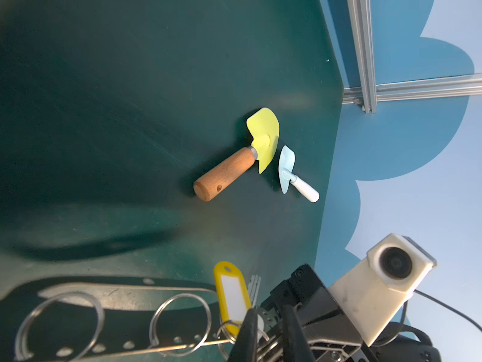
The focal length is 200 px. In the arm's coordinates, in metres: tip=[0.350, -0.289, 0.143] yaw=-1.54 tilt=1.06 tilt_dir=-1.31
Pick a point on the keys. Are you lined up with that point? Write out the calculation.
Keys: pixel (232, 294)
Spot straight below the gripper: (124, 249)
Error right in the picture ≈ 0.018 m
Error up in the picture ≈ -0.015 m
Picture right, in the arm's axes = (cos(yaw), sin(yaw)) = (cos(-1.54), sin(-1.54)) = (0.031, -1.000)
Picture up, in the arm's axes = (-sin(yaw), cos(yaw)) = (1.000, 0.031)
Move = error right × picture right + error up × picture up = 0.018 × (0.031, -1.000) + (-0.015) × (1.000, 0.031) = (-0.014, -0.018) m
Goal = tip + move = (0.350, -0.289) + (-0.014, -0.018) = (0.336, -0.307) m
Length of the move = √((-0.014)² + (-0.018)²) = 0.023 m
Lined up (within 0.02 m)? 0.023 ≥ 0.02, so no
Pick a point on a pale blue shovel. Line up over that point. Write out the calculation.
Pale blue shovel: pixel (291, 178)
Spot straight below the gripper: (124, 249)
Error right in the picture ≈ 0.271 m
Error up in the picture ≈ 0.013 m
Picture right, in the arm's axes = (cos(yaw), sin(yaw)) = (cos(-1.54), sin(-1.54)) = (0.031, -1.000)
Picture up, in the arm's axes = (-sin(yaw), cos(yaw)) = (1.000, 0.031)
Move = error right × picture right + error up × picture up = 0.271 × (0.031, -1.000) + 0.013 × (1.000, 0.031) = (0.021, -0.271) m
Goal = tip + move = (0.350, -0.289) + (0.021, -0.271) = (0.371, -0.560) m
Length of the move = √(0.021² + (-0.271)²) = 0.272 m
Lined up already (within 0.02 m)? 0.272 ≥ 0.02, so no
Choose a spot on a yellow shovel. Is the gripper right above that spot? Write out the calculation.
Yellow shovel: pixel (235, 163)
Spot straight below the gripper: (124, 249)
Error right in the picture ≈ 0.106 m
Error up in the picture ≈ 0.052 m
Picture right, in the arm's axes = (cos(yaw), sin(yaw)) = (cos(-1.54), sin(-1.54)) = (0.031, -1.000)
Picture up, in the arm's axes = (-sin(yaw), cos(yaw)) = (1.000, 0.031)
Move = error right × picture right + error up × picture up = 0.106 × (0.031, -1.000) + 0.052 × (1.000, 0.031) = (0.055, -0.104) m
Goal = tip + move = (0.350, -0.289) + (0.055, -0.104) = (0.405, -0.393) m
Length of the move = √(0.055² + (-0.104)²) = 0.118 m
Lined up (within 0.02 m)? 0.118 ≥ 0.02, so no
